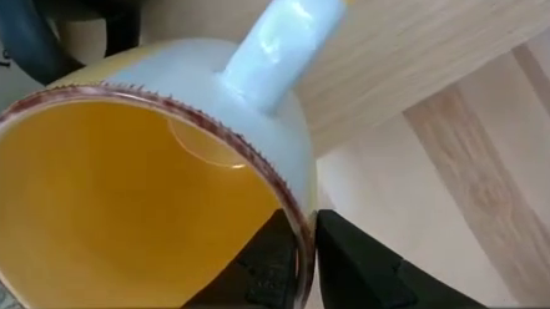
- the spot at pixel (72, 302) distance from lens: 116 millimetres
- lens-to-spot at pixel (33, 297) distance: 110 millimetres
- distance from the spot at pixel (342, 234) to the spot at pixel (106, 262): 82 millimetres
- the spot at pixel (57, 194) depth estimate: 123 millimetres
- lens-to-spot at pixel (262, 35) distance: 92 millimetres
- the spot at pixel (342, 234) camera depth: 88 millimetres
